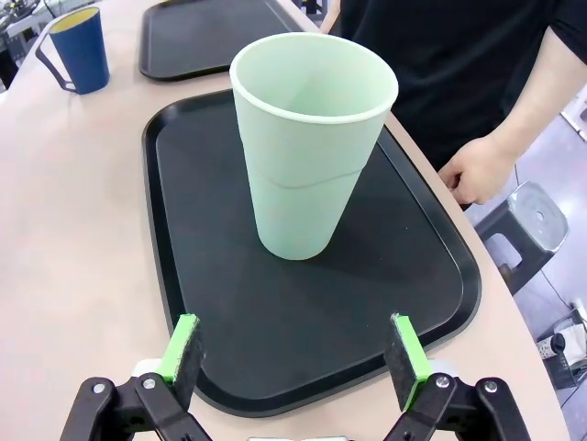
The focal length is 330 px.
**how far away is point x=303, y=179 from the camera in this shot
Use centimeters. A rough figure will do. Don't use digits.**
eighteen centimetres

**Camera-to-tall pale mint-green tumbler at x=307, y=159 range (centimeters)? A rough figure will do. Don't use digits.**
sixteen centimetres

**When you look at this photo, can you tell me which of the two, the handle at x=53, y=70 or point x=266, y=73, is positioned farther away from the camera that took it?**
the handle at x=53, y=70

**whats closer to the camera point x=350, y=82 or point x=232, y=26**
point x=350, y=82

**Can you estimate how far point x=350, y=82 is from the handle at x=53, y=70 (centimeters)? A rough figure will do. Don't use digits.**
forty-five centimetres

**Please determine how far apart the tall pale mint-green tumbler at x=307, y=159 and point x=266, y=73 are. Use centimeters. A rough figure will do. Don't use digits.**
seven centimetres

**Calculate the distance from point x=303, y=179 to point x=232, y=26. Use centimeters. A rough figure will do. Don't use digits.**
forty-seven centimetres

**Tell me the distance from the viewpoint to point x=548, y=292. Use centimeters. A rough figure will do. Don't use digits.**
one hundred twenty-one centimetres

